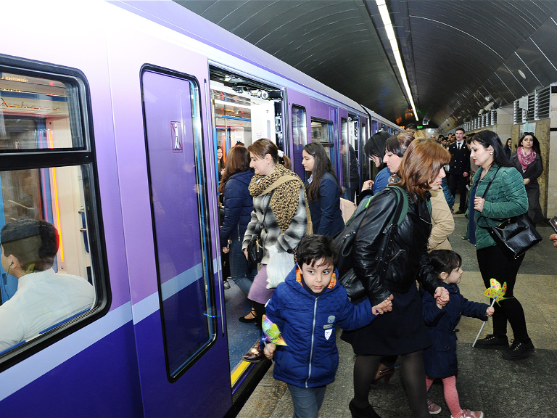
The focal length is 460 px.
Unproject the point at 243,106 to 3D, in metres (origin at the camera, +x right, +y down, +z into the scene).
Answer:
(-0.53, -1.55, 6.95)

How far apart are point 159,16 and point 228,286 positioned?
13.7ft

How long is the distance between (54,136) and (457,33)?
1174cm

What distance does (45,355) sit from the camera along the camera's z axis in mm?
1673

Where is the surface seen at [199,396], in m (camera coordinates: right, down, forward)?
(-0.45, 1.06, 2.61)

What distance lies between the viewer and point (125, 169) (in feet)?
6.77

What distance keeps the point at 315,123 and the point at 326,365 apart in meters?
4.10

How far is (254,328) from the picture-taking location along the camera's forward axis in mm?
4699

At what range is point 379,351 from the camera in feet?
8.89

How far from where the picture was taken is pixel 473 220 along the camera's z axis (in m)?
4.19

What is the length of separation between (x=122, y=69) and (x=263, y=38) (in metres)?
9.63

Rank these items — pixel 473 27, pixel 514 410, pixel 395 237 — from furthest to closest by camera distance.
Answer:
pixel 473 27
pixel 514 410
pixel 395 237

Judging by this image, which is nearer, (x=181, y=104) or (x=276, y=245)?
(x=181, y=104)

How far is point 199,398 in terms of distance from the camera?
2.61 metres

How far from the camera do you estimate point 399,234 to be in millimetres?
2572

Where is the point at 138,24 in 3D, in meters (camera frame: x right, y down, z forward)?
(-0.68, -0.90, 2.25)

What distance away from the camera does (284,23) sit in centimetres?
1056

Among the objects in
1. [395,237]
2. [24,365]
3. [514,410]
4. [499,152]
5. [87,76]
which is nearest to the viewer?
[24,365]

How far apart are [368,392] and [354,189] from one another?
6.05m

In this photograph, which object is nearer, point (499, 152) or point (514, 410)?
point (514, 410)

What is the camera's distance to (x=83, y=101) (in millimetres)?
1875

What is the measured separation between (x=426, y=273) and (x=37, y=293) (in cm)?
221
